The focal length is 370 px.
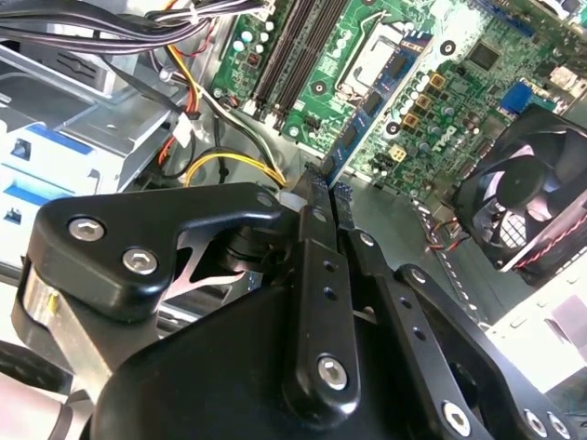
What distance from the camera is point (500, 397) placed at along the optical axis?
0.082m

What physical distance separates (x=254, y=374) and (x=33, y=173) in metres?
0.175

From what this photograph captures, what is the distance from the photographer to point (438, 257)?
0.298 metres

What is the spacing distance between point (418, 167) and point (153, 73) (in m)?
0.245

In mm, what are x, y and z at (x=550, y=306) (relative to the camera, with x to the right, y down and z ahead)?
(155, 52, 221)

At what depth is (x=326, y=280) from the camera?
87mm

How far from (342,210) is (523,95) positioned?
25.2 centimetres

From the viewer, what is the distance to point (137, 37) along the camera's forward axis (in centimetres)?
21.5

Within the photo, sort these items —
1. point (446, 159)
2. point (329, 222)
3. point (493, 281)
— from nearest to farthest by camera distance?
point (329, 222), point (493, 281), point (446, 159)

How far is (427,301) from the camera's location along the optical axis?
106mm

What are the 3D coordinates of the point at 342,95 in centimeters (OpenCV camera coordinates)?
(4.1, -10.4, 30.6)

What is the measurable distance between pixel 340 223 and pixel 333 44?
20.9 centimetres

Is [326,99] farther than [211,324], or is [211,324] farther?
[326,99]

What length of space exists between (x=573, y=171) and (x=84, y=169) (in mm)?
270

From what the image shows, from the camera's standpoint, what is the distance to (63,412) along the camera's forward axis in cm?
36.0

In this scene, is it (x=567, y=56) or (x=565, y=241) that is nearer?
(x=565, y=241)

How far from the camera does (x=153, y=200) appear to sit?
0.298ft

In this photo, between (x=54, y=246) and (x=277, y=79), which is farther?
(x=277, y=79)

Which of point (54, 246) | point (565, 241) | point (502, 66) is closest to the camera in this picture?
point (54, 246)

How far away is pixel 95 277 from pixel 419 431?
0.064 meters

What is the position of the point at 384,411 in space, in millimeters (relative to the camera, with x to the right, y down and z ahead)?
(17, 36, 68)

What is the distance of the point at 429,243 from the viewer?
1.028 feet

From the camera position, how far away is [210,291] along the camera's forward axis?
246mm
